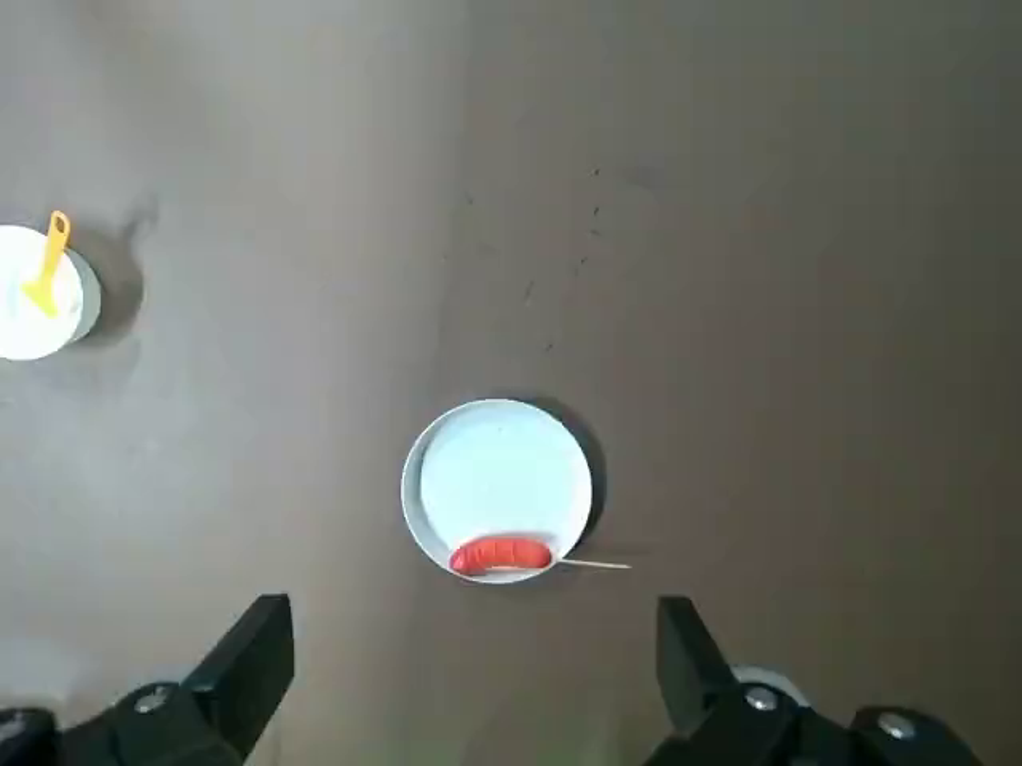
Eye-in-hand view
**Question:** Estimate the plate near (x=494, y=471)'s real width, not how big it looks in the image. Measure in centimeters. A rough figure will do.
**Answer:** 19 centimeters

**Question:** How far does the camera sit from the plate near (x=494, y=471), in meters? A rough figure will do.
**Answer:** 0.61 meters

